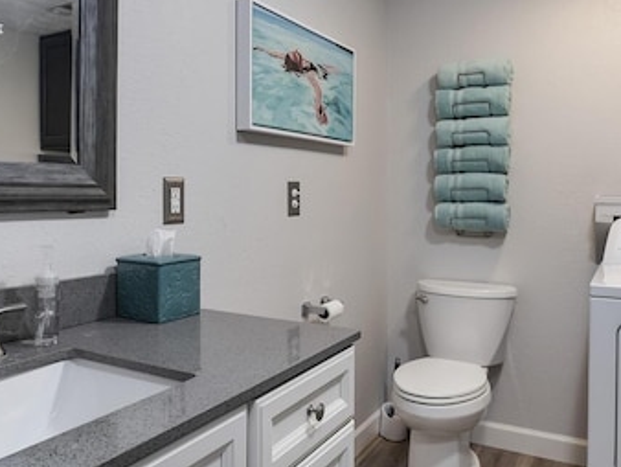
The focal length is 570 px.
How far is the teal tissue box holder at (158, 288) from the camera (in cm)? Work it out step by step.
Endpoints: (114, 288), (201, 288)
Physical size ≈ 20.5 cm
Size in the image = 201 - 114 = 87 px
Distance = focal length × physical size / size in the image = 570 × 20.5 / 87 = 134.3 cm
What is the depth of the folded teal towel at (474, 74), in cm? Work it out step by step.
Endpoints: (435, 77), (513, 72)
Physical size ≈ 35.7 cm
Size in the image = √((513 - 435)² + (77 - 72)²) = 78 px
Distance = focal length × physical size / size in the image = 570 × 35.7 / 78 = 260.9 cm
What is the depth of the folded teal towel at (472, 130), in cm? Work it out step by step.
Endpoints: (433, 133), (510, 131)
Physical size ≈ 34.6 cm
Size in the image = √((510 - 433)² + (133 - 131)²) = 77 px
Distance = focal length × physical size / size in the image = 570 × 34.6 / 77 = 256.1 cm
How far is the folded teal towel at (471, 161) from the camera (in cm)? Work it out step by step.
Endpoints: (432, 159), (510, 159)
Physical size ≈ 35.2 cm
Size in the image = 510 - 432 = 78 px
Distance = focal length × physical size / size in the image = 570 × 35.2 / 78 = 257.2 cm
